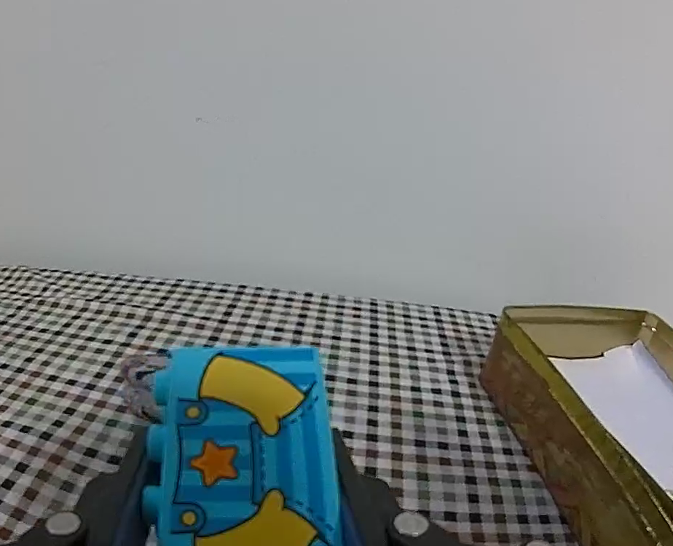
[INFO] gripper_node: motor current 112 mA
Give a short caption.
Blue toy brick above checked cloth
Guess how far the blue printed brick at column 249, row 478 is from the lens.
8.8 centimetres
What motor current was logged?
The logged motor current was 112 mA.
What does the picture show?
It shows a blue printed toy brick at a gripper, over a checked cloth with an open gold-coloured container on the right.
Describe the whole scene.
A blue toy brick printed with yellow arms and an orange star sits between dark gripper fingers at the bottom of the view. Behind it is a checked cloth against a plain pale wall. On the right is an open gold-coloured box or tin with something white inside.
